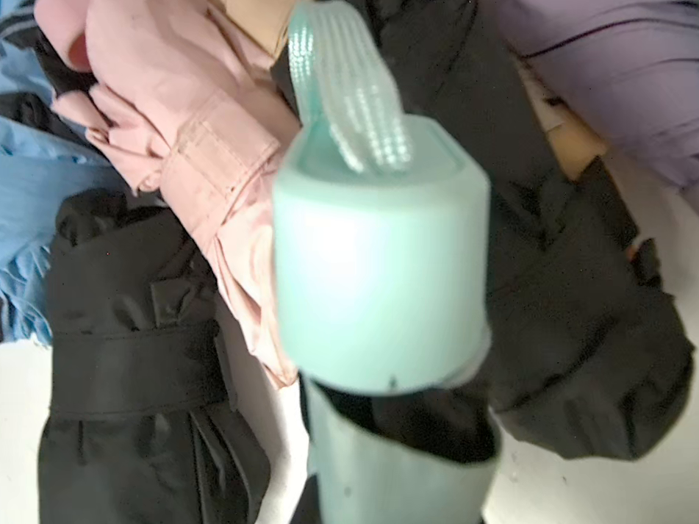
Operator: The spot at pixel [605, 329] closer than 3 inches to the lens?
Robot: No
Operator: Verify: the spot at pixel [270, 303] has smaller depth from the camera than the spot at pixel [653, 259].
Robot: No
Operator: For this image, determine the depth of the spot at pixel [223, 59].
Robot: ~7.5 inches
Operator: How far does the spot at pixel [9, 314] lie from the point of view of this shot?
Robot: ~9.0 inches
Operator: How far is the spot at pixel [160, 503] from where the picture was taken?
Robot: ~7.9 inches
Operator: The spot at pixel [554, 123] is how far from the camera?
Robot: ~6.4 inches
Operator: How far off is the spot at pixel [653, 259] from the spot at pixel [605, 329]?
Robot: ~1.3 inches
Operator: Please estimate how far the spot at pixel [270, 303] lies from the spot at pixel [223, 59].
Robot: ~3.6 inches
